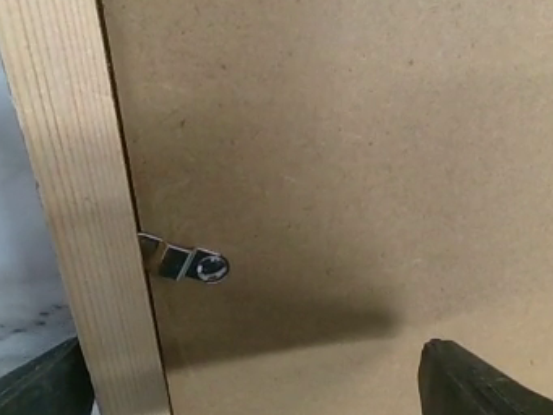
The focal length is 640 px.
[request] Does the gap between the lens and the spot at x=218, y=49 exceed 20 centimeters? (Y/N)
[reply] N
[request] I'd like the distance from the camera to the spot at x=435, y=8.
[reply] 12.8 centimeters
[request] What is the distance between the camera and the spot at x=17, y=305?
[reply] 13.9 centimeters
[request] What's the z-distance of the spot at x=49, y=23 from the camera?
[reply] 9.9 centimeters
[request] If I'm looking through this camera, how far away is the spot at x=404, y=258?
[reply] 15.3 centimeters
[request] What distance is the spot at x=440, y=119 from the camera at?
[reply] 13.9 centimeters
[request] Distance, the spot at x=49, y=23 to the spot at x=218, y=49?
[reply] 3.2 centimeters
[request] quick q: the spot at x=166, y=234 under 22 centimeters from the cam? (Y/N)
[reply] Y
